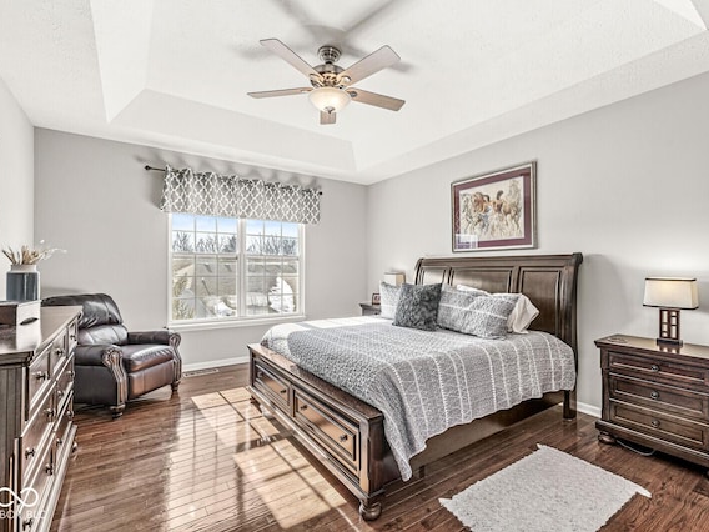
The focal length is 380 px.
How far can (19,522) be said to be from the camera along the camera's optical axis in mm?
1412

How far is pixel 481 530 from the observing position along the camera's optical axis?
6.12ft

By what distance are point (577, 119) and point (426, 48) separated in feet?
5.21

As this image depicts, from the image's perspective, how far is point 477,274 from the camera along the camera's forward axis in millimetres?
4142

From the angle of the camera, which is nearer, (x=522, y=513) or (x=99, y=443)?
(x=522, y=513)

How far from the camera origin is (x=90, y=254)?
4.26 m

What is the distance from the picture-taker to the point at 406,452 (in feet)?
6.88

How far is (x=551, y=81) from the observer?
2.97 metres

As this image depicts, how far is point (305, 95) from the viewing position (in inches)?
153

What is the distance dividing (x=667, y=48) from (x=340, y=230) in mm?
4377

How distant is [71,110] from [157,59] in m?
1.04

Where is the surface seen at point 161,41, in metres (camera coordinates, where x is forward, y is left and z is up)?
(3.00, 1.49, 1.74)

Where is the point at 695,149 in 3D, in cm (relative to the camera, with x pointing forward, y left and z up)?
(267, -253, 86)

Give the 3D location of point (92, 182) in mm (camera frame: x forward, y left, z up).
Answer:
(4290, 2863, 912)

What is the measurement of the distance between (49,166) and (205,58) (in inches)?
87.8

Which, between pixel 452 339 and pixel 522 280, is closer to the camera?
pixel 452 339

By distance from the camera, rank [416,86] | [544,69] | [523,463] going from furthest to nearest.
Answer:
[416,86], [544,69], [523,463]

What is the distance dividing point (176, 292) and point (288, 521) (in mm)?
3526

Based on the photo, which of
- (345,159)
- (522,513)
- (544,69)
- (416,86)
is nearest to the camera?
(522,513)

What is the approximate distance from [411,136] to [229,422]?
348 centimetres

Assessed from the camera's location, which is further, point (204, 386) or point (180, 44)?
point (204, 386)

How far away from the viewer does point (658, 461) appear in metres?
2.47

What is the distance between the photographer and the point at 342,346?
270cm
